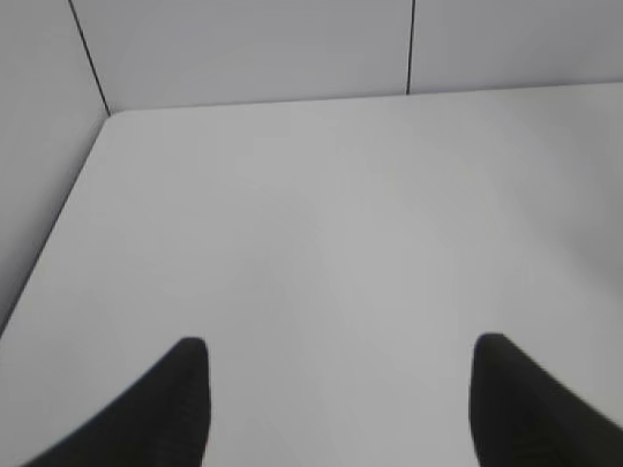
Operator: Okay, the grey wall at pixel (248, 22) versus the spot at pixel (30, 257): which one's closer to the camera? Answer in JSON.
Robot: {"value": "spot at pixel (30, 257)"}
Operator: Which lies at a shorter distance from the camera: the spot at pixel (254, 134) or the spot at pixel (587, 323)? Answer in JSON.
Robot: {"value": "spot at pixel (587, 323)"}
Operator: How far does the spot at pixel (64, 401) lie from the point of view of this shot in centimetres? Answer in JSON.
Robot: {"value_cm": 43.5}
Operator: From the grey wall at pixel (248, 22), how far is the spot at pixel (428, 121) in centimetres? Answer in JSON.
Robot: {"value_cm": 24.6}
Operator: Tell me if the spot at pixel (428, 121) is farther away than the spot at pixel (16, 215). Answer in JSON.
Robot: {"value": true}
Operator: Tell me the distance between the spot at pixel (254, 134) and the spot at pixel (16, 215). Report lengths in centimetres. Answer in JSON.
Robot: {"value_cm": 26.9}
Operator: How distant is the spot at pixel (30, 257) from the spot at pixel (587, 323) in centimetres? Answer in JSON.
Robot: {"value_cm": 51.4}
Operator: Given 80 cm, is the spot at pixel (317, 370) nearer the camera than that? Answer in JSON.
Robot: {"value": true}
